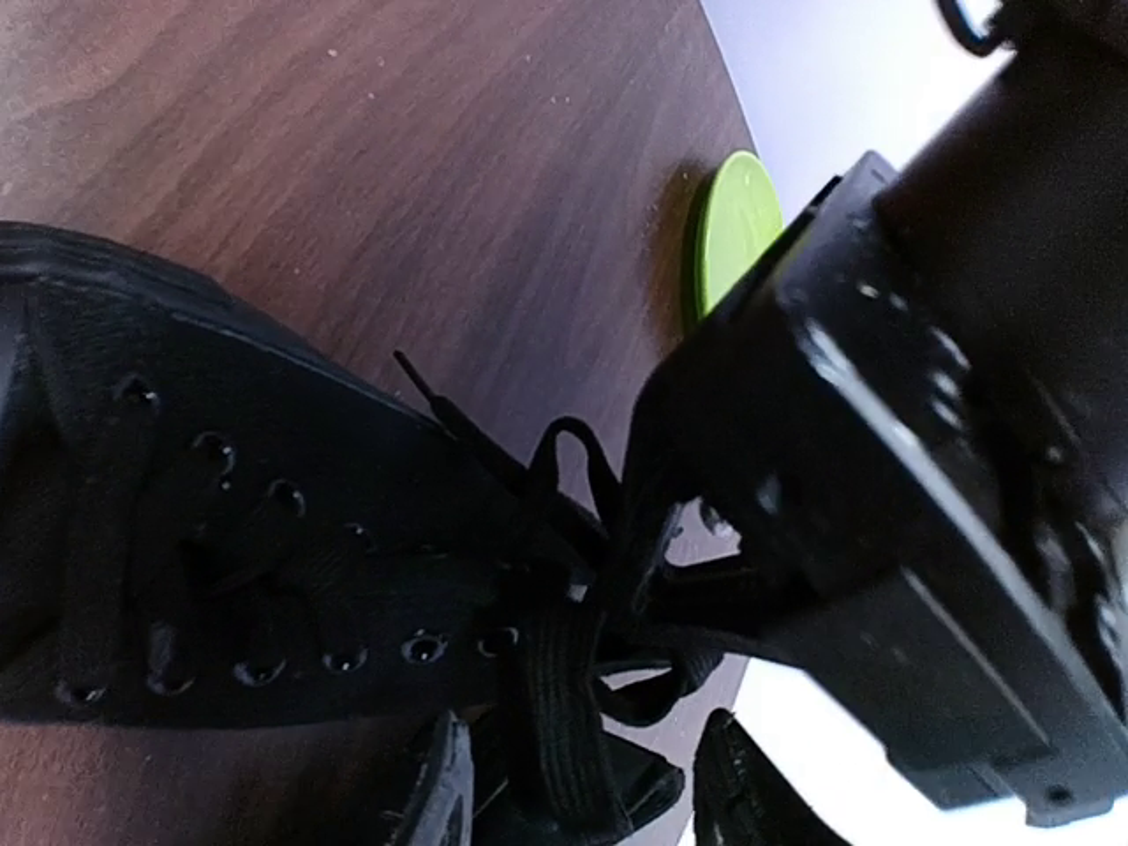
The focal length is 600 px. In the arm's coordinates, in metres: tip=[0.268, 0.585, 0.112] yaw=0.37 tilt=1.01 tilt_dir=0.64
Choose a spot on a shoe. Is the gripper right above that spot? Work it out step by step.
Shoe: at (244, 541)
Going straight down, the gripper lands at: (426, 669)
Error right in the picture ~ -0.029 m
Error up in the picture ~ 0.035 m
Picture right, in the arm's axes = (cos(yaw), sin(yaw)) = (cos(0.37), sin(0.37)) = (0.932, 0.362)
Picture up, in the arm's axes = (-sin(yaw), cos(yaw)) = (-0.362, 0.932)
Move = error right * picture right + error up * picture up = -0.029 * (0.932, 0.362) + 0.035 * (-0.362, 0.932) = (-0.040, 0.022) m
Goal = tip + move = (0.268, 0.585) + (-0.040, 0.022) = (0.228, 0.607) m
Distance to move = sqrt((-0.040)**2 + 0.022**2) = 0.046 m
Lined up (within 0.02 m)? 0.046 >= 0.02, so no
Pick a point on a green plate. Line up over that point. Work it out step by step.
Green plate: at (742, 221)
Going straight down, the gripper lands at: (426, 669)
Error right in the picture ~ 0.300 m
Error up in the picture ~ 0.126 m
Picture right, in the arm's axes = (cos(yaw), sin(yaw)) = (cos(0.37), sin(0.37)) = (0.932, 0.362)
Picture up, in the arm's axes = (-sin(yaw), cos(yaw)) = (-0.362, 0.932)
Move = error right * picture right + error up * picture up = 0.300 * (0.932, 0.362) + 0.126 * (-0.362, 0.932) = (0.234, 0.226) m
Goal = tip + move = (0.268, 0.585) + (0.234, 0.226) = (0.502, 0.811) m
Distance to move = sqrt(0.234**2 + 0.226**2) = 0.325 m
Lined up before the move (within 0.02 m)? 0.325 >= 0.02, so no
